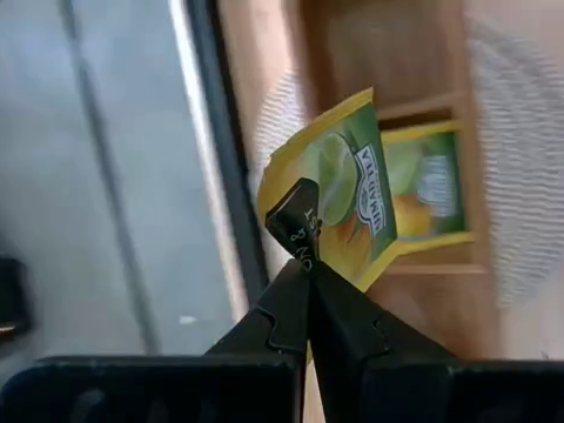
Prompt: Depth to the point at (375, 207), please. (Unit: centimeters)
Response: 14 cm

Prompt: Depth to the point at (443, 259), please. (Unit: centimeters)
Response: 18 cm

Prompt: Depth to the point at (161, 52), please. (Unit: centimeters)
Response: 136 cm

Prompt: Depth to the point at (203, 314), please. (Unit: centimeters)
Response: 157 cm

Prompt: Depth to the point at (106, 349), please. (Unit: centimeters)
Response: 199 cm

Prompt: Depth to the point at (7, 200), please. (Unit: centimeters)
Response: 212 cm

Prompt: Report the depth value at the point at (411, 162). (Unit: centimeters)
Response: 18 cm

